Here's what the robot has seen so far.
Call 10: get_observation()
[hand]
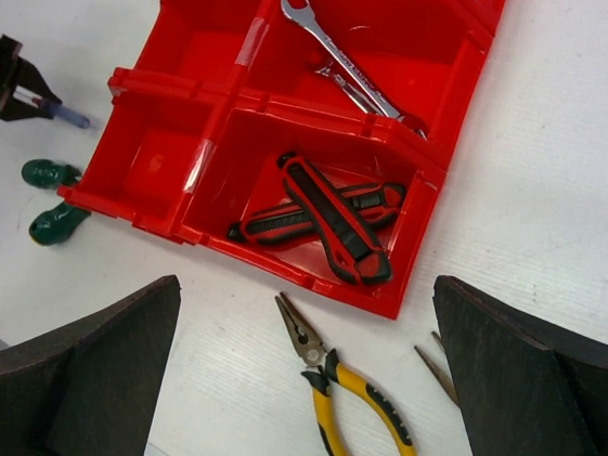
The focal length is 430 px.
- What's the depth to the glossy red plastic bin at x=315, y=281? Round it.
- Around 0.28 meters.
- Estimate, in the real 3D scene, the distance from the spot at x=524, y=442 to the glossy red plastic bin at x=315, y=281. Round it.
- Around 0.20 meters.
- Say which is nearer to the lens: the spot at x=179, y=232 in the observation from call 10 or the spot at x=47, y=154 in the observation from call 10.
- The spot at x=179, y=232 in the observation from call 10.
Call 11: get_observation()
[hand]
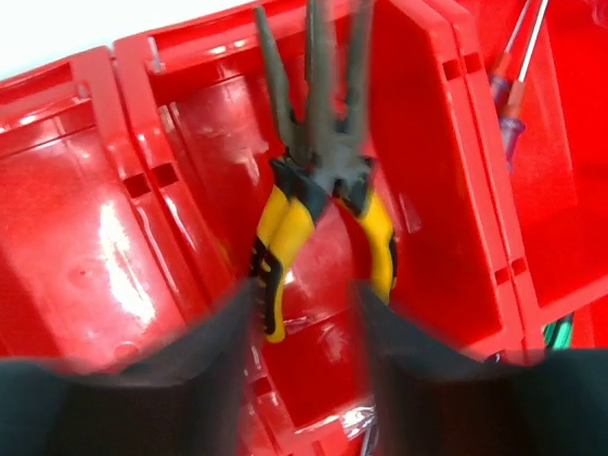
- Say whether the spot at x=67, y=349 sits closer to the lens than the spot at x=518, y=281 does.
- No.
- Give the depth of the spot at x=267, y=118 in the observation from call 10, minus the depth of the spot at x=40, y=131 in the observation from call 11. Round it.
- 0.15 meters.
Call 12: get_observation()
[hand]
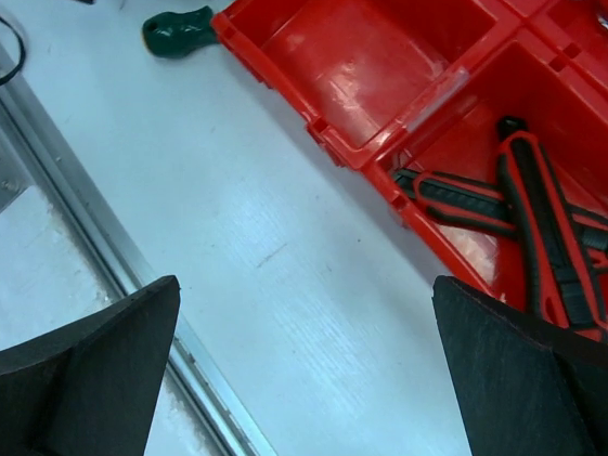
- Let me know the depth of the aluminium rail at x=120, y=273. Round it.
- Around 0.35 meters.
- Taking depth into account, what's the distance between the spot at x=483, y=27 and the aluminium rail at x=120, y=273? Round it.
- Around 0.32 meters.
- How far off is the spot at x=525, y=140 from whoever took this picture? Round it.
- Around 0.27 meters.
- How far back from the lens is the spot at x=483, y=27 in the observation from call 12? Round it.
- Around 0.24 meters.
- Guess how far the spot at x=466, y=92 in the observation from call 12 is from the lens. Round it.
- Around 0.25 meters.
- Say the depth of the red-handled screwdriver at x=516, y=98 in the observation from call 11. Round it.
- Around 0.24 meters.
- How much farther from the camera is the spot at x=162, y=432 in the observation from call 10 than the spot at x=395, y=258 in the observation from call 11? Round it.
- 0.16 meters.
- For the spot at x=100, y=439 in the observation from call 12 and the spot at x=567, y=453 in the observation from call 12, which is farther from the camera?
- The spot at x=100, y=439 in the observation from call 12.
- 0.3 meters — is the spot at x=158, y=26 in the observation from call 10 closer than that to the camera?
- No.
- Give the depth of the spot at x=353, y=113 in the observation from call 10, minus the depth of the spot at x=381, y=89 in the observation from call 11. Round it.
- 0.10 meters.
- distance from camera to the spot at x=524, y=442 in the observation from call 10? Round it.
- Around 0.09 meters.
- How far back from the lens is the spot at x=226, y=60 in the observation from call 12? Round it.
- Around 0.35 meters.
